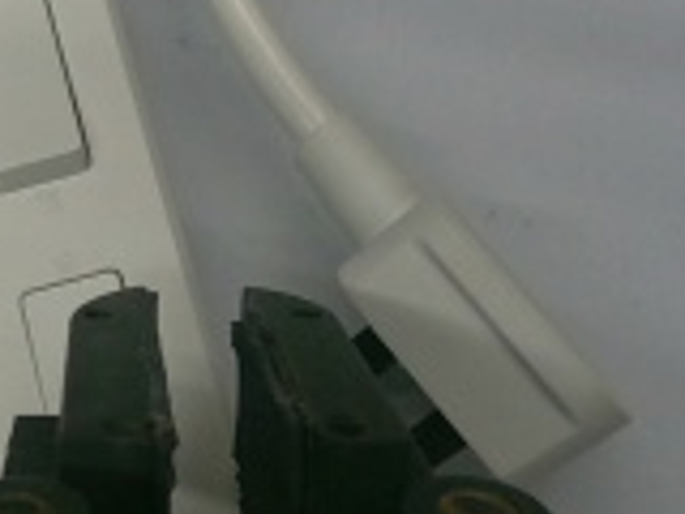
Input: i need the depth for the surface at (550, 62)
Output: 165 mm
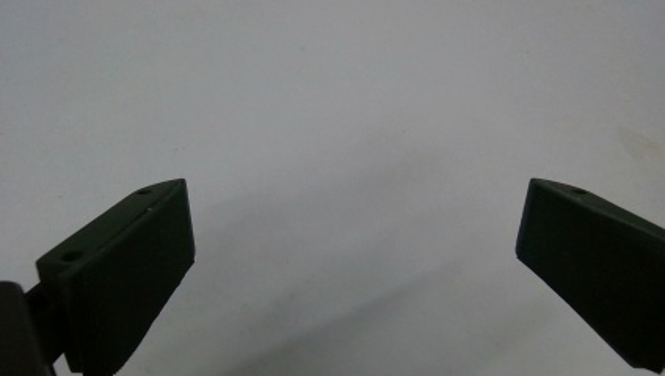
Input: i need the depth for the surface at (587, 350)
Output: 127 mm
